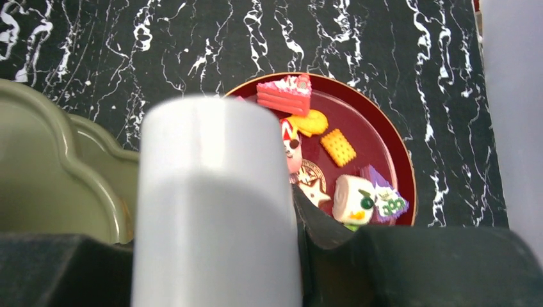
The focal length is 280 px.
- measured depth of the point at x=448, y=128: 422 mm
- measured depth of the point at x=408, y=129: 413 mm
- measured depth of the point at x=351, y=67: 423 mm
